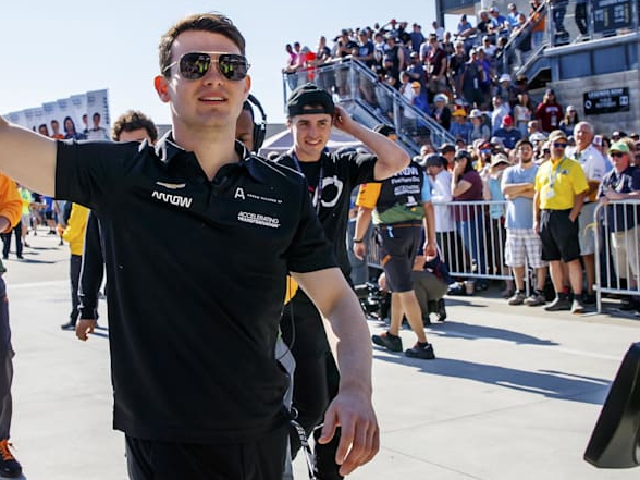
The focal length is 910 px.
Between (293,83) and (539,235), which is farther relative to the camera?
(293,83)

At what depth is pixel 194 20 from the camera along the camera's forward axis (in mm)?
2529

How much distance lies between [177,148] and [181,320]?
469 mm

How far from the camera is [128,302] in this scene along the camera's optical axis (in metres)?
2.36

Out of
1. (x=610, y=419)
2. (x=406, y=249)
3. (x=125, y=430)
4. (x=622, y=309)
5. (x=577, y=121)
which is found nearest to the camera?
(x=610, y=419)

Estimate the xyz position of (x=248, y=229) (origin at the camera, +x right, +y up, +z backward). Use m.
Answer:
(-0.19, 0.03, -2.37)

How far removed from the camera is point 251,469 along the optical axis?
93.4 inches

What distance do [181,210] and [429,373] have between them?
5625 mm

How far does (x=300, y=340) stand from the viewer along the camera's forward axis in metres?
4.16

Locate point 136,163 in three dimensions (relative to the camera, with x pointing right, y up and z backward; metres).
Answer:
(-0.49, 0.20, -2.38)

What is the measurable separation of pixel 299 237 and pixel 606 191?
8.95 m

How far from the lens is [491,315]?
10877 millimetres

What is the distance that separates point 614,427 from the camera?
1993mm

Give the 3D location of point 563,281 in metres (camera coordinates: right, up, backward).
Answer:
(2.87, -0.49, -11.15)

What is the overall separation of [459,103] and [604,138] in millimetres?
5437

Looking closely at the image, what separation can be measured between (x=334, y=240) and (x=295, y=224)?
220 centimetres

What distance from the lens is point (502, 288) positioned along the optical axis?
43.0 ft

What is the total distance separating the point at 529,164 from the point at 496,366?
450 centimetres

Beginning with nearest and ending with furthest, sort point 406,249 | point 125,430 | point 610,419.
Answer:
point 610,419 < point 125,430 < point 406,249

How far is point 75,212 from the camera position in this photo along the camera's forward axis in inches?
354

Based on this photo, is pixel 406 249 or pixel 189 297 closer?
pixel 189 297

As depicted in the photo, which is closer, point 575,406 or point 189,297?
point 189,297

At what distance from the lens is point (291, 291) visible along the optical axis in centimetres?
395
